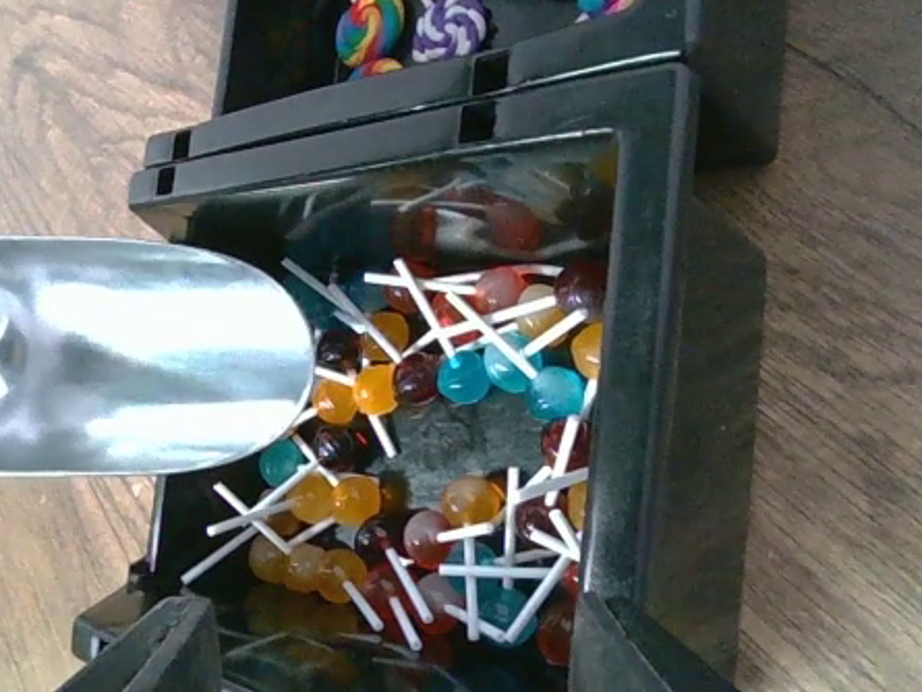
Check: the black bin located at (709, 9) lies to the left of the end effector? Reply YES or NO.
NO

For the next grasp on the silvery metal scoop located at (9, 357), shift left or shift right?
Left, no doubt.

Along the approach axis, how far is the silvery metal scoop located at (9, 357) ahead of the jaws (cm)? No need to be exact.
Approximately 11 centimeters.

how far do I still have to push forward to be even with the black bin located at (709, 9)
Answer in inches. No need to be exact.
Close to 2 inches.

